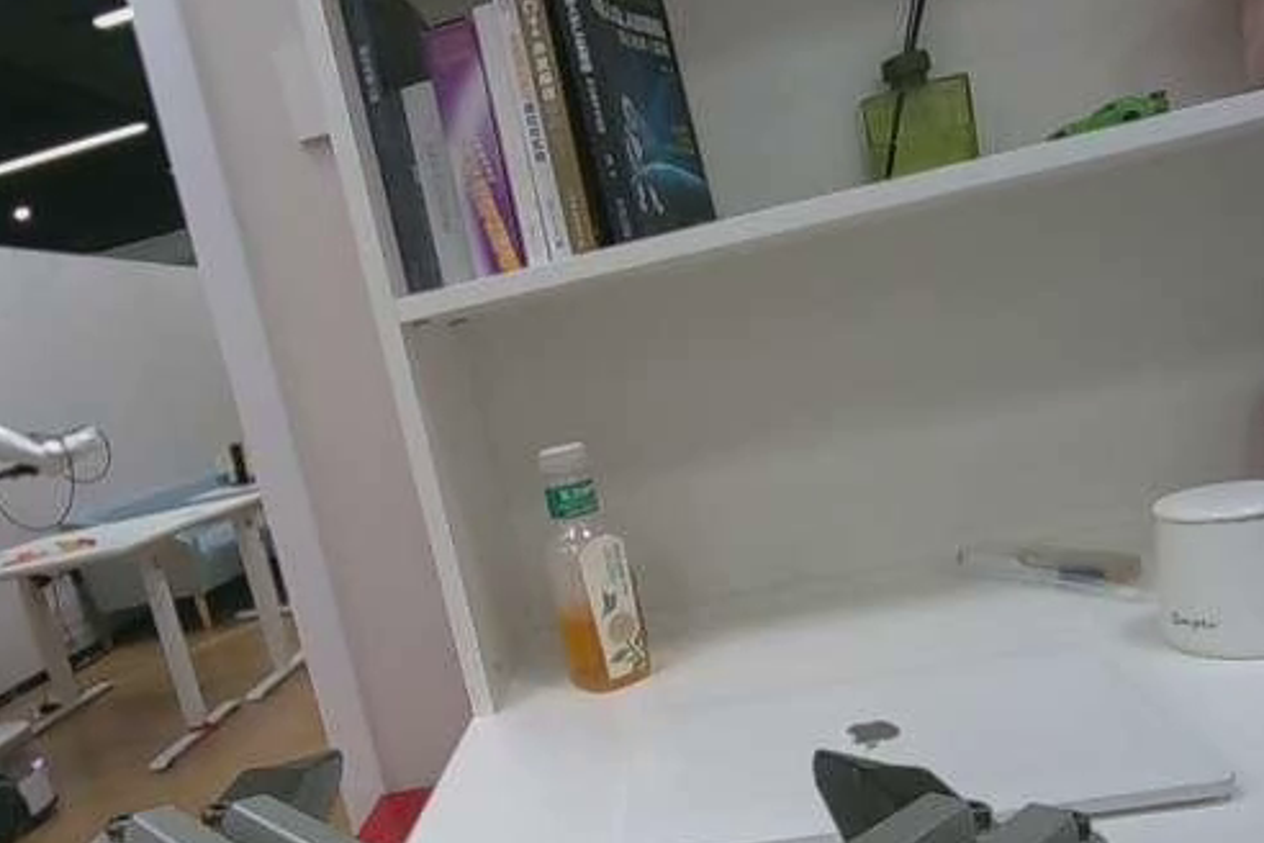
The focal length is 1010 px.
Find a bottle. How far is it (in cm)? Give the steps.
Pixel: (594, 589)
Edges: (550, 575), (625, 560)
Span in the image = √((625 - 550)² + (575 - 560)²) = 76 px
Actual span ≈ 6.2 cm
Depth = focal length · actual span / span in the image = 1010 · 6.2 / 76 = 82.4 cm
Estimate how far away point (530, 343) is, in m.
0.987
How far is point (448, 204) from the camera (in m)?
0.813
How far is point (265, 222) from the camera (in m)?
1.007
